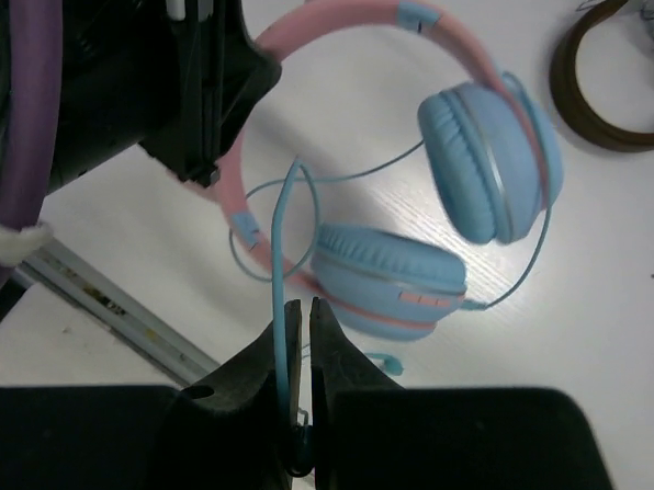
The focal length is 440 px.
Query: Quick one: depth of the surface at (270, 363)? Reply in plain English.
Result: Close to 91 mm.
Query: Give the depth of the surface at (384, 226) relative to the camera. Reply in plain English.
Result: Roughly 401 mm from the viewpoint.
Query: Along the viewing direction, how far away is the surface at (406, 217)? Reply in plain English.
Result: Looks like 403 mm.
